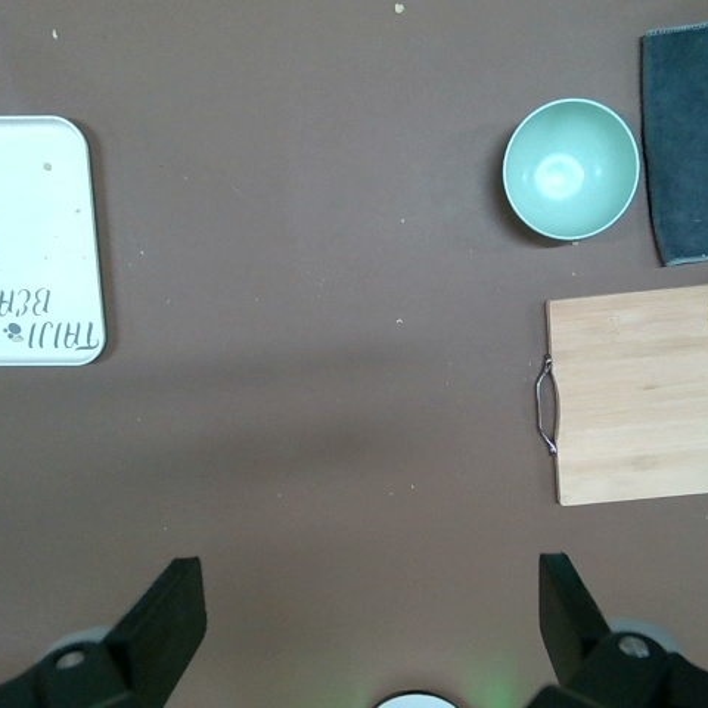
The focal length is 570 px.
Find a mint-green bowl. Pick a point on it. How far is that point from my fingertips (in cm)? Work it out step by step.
Where the fingertips would meet: at (372, 564), depth ≈ 16.4 cm
Mint-green bowl: at (573, 155), depth ≈ 58.5 cm
Ahead = object depth − fingertip depth = 58.5 − 16.4 = 42.1 cm
Right of the fingertips ≈ 17.8 cm
Down from the fingertips ≈ -26.6 cm
Distance = √(ahead² + right² + down²) = √(42.1² + 17.8² + (-26.6)²) = 52.9 cm
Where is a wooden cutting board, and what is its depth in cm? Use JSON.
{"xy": [664, 398], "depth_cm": 63.4}
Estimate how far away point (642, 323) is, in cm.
62.1
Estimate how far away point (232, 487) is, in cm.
66.6
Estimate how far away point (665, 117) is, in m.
0.587
